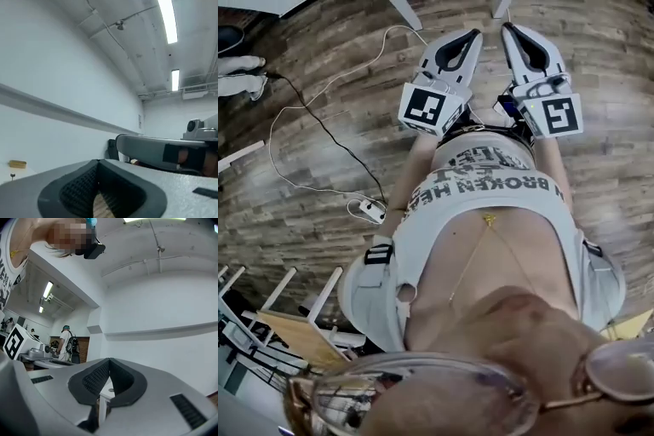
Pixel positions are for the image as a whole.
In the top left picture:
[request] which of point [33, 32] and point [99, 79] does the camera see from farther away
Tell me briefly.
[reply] Looks like point [99, 79].
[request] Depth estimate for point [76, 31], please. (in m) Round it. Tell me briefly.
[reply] Roughly 1.8m from the viewpoint.
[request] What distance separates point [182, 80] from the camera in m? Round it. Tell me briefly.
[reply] 3.8m, roughly.
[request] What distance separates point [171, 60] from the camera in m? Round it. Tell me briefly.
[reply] Looks like 3.0m.
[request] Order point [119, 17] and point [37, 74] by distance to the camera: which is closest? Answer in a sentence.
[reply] I'd say point [37, 74].
